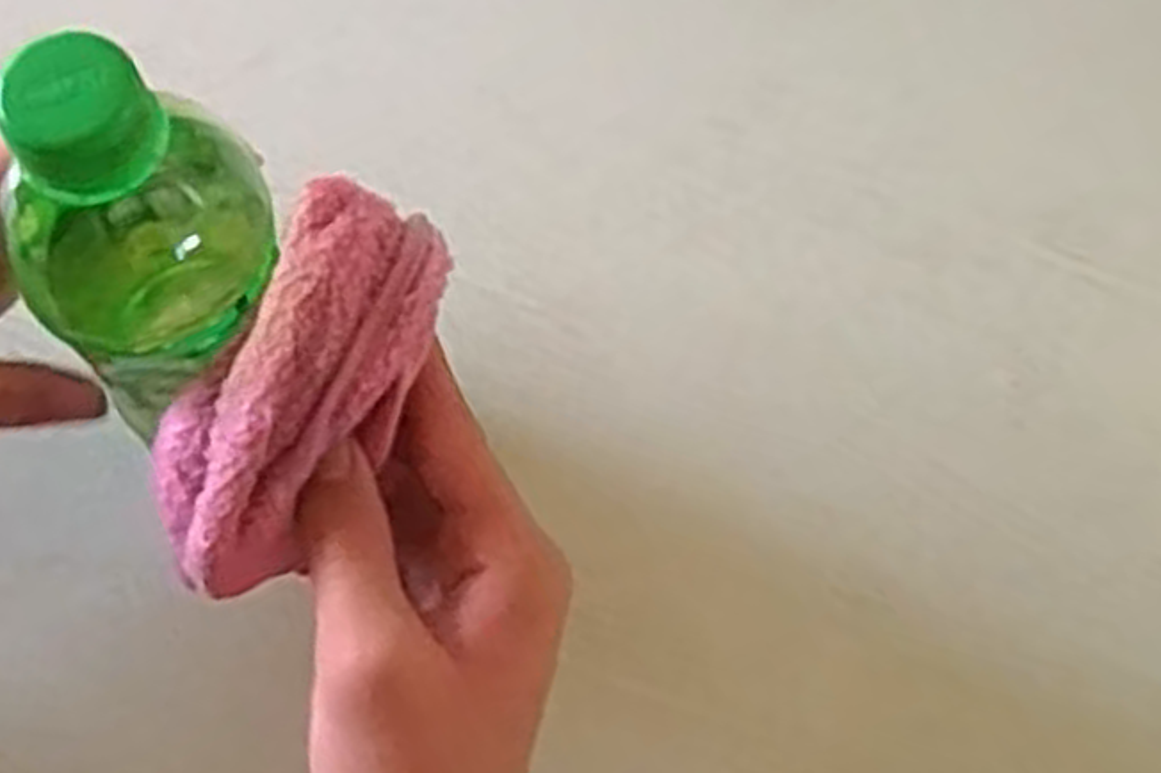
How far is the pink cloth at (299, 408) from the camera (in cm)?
32.9
